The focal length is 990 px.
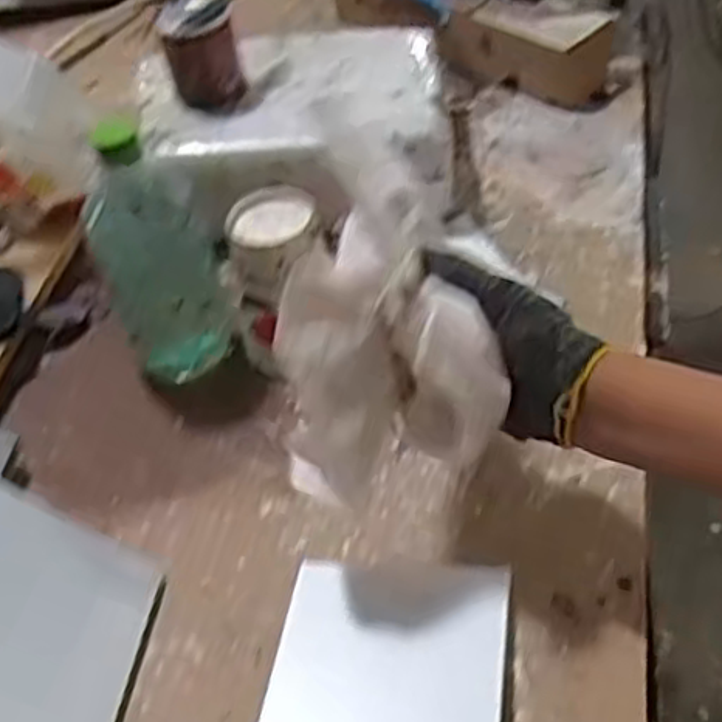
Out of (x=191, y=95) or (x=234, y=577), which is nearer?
(x=234, y=577)

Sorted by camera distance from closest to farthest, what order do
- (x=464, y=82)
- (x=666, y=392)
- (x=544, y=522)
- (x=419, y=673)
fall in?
(x=666, y=392), (x=419, y=673), (x=544, y=522), (x=464, y=82)

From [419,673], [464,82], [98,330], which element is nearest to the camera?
[419,673]

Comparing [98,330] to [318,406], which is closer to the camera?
[318,406]

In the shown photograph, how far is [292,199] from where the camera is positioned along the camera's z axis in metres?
0.743

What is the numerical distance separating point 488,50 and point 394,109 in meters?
0.209

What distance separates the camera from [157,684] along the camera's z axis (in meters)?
0.624

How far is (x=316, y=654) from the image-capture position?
1.962 ft

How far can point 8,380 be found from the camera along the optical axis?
0.816 m

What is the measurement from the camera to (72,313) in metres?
0.835

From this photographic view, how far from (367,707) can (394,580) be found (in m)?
0.090

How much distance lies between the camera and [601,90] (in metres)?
1.009

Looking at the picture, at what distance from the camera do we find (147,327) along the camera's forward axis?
0.744 meters

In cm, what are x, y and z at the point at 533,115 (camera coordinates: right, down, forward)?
(17.4, -24.8, 97.5)

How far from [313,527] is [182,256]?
21.6cm

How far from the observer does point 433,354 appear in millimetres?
532

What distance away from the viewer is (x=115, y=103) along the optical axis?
1.033 meters

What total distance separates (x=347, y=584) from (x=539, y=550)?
0.129 m

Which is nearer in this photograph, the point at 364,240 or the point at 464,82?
the point at 364,240

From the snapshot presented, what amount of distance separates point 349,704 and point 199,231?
351 mm

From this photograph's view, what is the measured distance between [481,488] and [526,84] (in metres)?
0.496

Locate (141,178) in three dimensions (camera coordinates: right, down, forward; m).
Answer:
(-0.149, -0.127, 0.709)

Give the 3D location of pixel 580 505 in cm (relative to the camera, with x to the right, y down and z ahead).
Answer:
(15.1, 9.9, 67.1)
